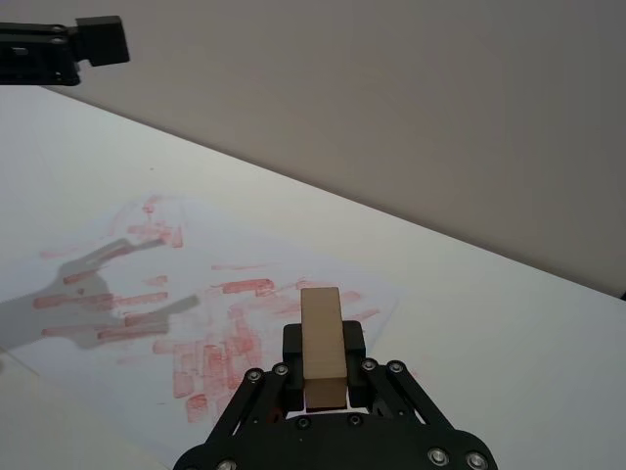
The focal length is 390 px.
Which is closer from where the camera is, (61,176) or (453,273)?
(453,273)

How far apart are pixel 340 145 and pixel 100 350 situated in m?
0.31

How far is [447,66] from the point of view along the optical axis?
1.181 ft

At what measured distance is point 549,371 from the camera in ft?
0.93

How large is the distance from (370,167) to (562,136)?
0.613ft

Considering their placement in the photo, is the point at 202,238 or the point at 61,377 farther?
the point at 202,238

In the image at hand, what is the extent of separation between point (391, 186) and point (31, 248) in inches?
14.00

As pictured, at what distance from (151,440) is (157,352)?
59 mm

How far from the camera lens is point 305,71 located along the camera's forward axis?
42.4 cm

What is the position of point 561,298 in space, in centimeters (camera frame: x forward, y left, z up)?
(34.6, -22.4, -5.7)

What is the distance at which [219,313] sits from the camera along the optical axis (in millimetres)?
293

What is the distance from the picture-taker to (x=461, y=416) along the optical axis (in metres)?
0.25

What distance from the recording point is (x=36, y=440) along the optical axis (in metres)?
0.21

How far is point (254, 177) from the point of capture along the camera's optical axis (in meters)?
0.47

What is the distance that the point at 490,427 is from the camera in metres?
0.24

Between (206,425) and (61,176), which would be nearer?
(206,425)

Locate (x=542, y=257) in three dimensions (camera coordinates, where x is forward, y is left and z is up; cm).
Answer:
(39.4, -23.5, -2.3)

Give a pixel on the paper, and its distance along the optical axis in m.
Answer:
(187, 295), 0.306 m

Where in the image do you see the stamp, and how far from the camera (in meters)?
[322, 324], 0.158 meters
